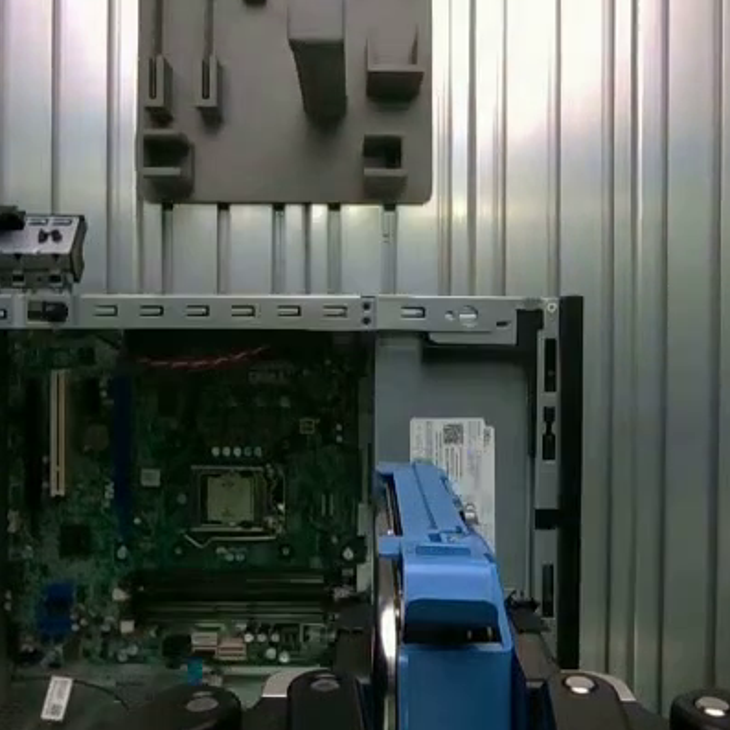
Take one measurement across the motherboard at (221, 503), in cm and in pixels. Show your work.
Actual span ≈ 24.5 cm
Endpoints: (9, 500), (359, 505)
Apparent span = √((359 - 9)² + (505 - 500)²) = 350 px
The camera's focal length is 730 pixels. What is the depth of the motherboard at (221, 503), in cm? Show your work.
Distance = focal length · actual span / apparent span = 730 · 24.5 / 350 = 51.1 cm
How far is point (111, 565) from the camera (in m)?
0.508
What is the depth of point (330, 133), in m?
0.516
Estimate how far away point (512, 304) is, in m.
0.353
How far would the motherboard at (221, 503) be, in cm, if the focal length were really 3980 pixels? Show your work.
Distance = focal length · actual span / apparent span = 3980 · 24.5 / 350 = 278.6 cm
